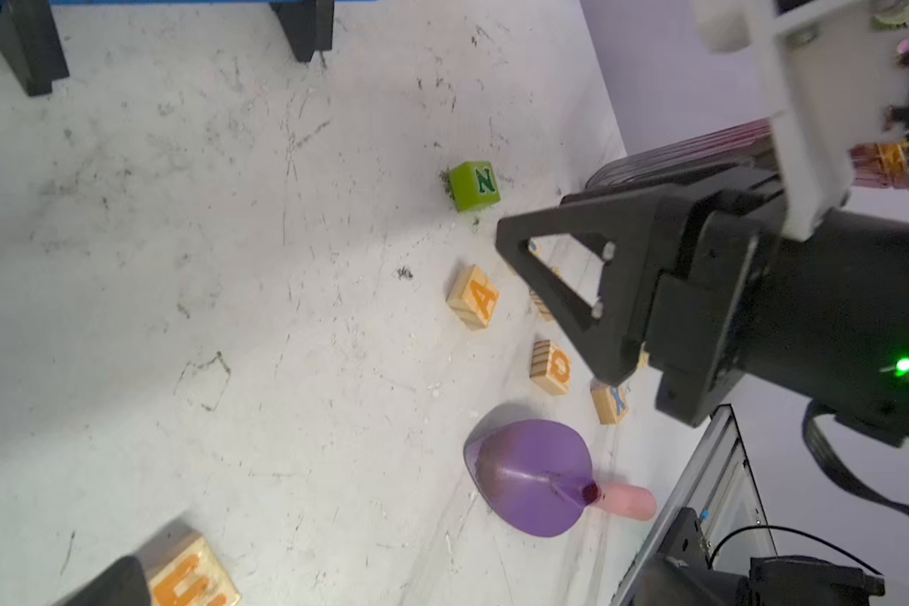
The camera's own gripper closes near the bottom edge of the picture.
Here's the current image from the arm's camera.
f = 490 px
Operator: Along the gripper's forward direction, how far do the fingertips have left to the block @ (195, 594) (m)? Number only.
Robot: 0.055
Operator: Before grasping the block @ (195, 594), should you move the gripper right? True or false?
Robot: False.
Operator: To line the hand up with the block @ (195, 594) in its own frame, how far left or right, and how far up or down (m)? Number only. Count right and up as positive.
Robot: [-0.076, -0.082]
